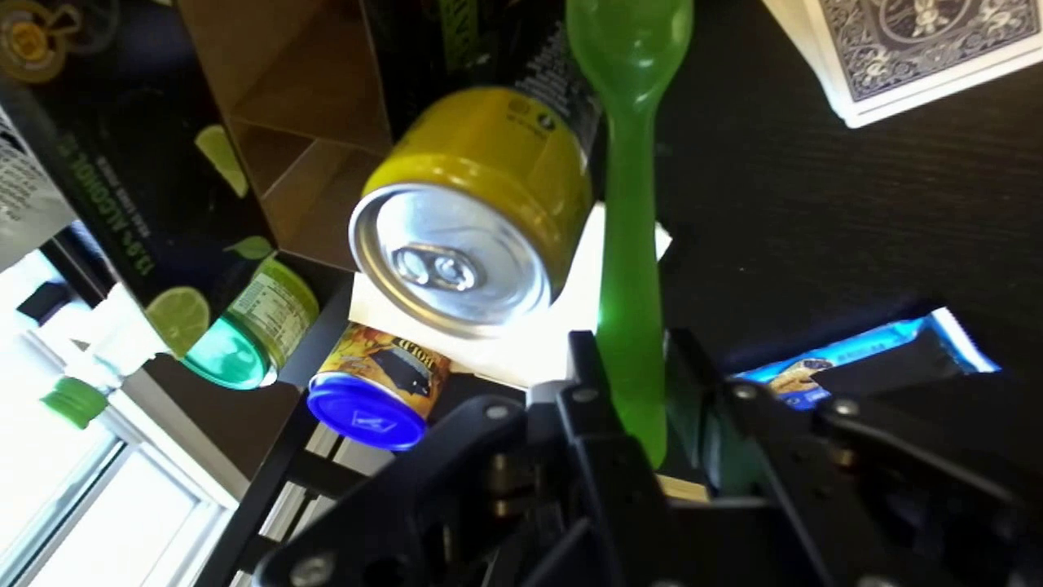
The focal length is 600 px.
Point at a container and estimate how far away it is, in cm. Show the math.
Position in the image: (375, 388)
Edges: (322, 365), (429, 410)
Apparent size = √((429 - 322)² + (410 - 365)²) = 116 px
True size ≈ 7.6 cm
Distance = focal length · true size / apparent size = 600 · 7.6 / 116 = 39.3 cm
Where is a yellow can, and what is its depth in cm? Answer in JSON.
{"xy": [473, 210], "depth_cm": 13.5}
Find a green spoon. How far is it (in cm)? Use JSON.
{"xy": [628, 33], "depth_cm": 15.6}
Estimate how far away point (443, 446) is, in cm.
10.9
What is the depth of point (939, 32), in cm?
19.7
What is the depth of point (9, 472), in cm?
113.7
